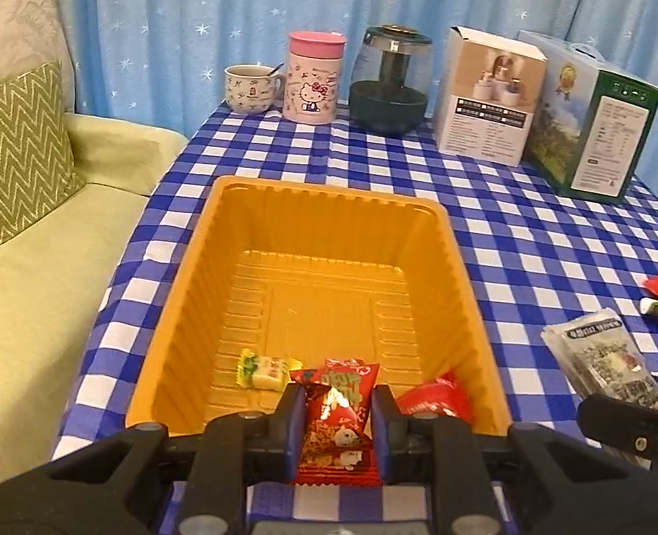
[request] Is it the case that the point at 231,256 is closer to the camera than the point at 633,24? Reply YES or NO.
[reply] YES
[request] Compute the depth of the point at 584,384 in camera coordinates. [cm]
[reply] 17.3 centimeters from the camera.
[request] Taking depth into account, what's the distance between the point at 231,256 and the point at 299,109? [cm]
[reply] 37.0 centimeters or so.
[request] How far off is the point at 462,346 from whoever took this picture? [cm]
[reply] Its depth is about 30.5 centimeters.
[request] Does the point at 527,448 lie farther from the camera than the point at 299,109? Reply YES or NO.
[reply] NO
